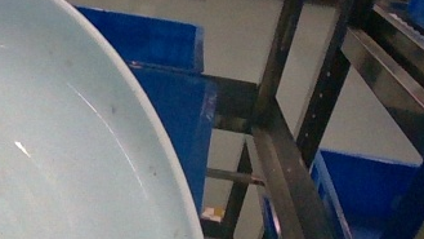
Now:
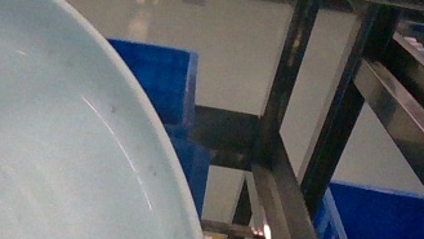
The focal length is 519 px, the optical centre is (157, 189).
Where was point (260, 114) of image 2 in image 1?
[258, 82]
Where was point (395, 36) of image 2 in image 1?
[375, 8]
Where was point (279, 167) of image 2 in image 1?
[277, 130]
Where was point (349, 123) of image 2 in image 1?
[337, 88]
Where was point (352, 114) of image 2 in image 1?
[340, 80]
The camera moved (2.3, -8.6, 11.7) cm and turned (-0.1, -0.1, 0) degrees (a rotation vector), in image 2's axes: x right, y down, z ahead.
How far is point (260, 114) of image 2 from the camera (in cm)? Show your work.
Match in image 1: (258, 82)
Lens distortion: small
Corrected for the turn = (258, 82) rotated by (0.1, 0.1, 0) degrees = (259, 81)
Disparity in y = 81 - 114 = -33 px
Pixels from centre = 81 - 189 = -108 px
Depth = (focal length * move down - pixels from centre * move ahead) / disparity = (519 * (-8.6) - (-108) * 11.7) / (-33) = (-4463.4 - (-1263.6)) / (-33) = -3199.8 / (-33) = 97.0 cm
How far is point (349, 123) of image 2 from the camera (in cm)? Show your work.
Match in image 1: (337, 88)
Lens distortion: small
Corrected for the turn = (337, 88) rotated by (0.1, 0.1, 0) degrees = (338, 87)
Disparity in y = 87 - 123 = -36 px
Pixels from centre = 87 - 189 = -102 px
Depth = (focal length * move down - pixels from centre * move ahead) / disparity = (519 * (-8.6) - (-102) * 11.7) / (-36) = (-4463.4 - (-1193.4)) / (-36) = -3270 / (-36) = 90.8 cm
